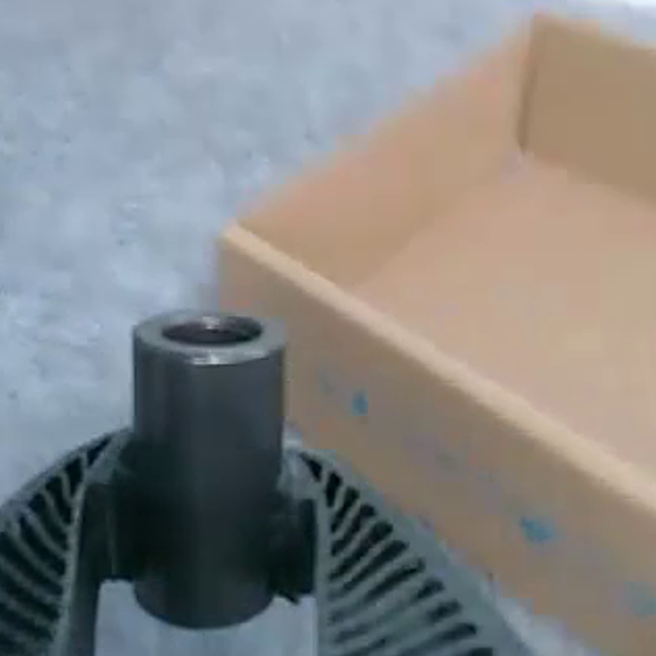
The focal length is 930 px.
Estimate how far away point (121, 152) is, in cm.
34.4
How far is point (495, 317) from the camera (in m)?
0.267
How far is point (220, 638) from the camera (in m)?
0.200
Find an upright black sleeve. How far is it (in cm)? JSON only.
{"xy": [207, 441], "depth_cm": 10.5}
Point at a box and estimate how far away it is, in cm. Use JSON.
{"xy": [402, 359], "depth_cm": 19.2}
